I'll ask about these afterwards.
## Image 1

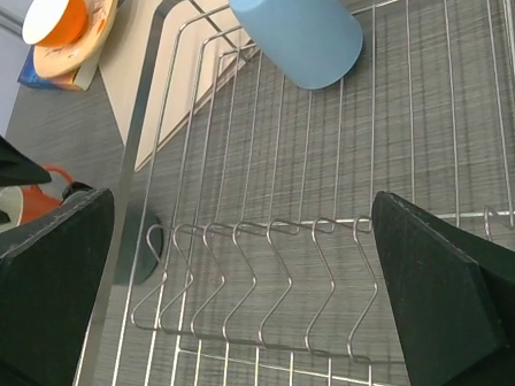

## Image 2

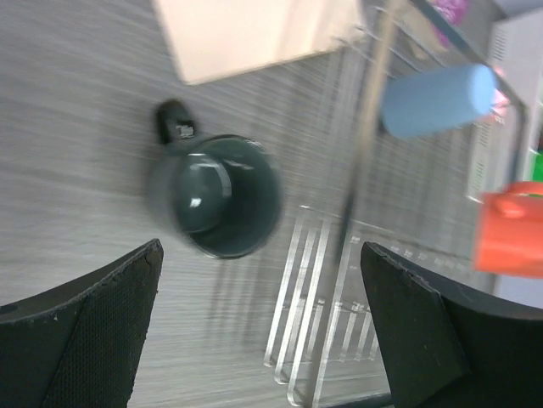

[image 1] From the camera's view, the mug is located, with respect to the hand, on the left.
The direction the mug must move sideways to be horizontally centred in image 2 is left.
